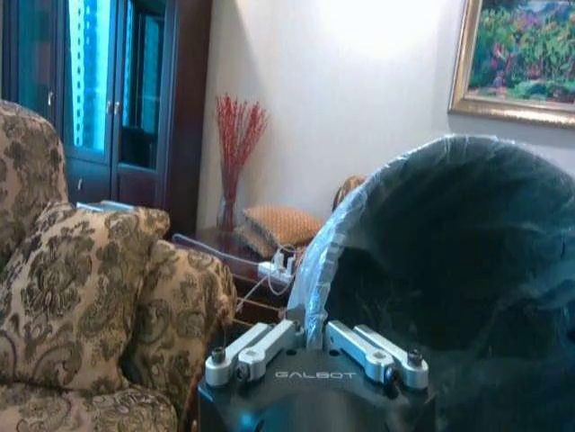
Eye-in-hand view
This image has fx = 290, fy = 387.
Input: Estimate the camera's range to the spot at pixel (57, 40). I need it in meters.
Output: ~2.15 m
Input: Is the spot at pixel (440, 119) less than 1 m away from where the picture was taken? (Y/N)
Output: N
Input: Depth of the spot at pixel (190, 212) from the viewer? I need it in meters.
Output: ~2.30 m
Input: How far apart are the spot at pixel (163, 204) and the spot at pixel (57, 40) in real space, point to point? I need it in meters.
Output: ~1.28 m
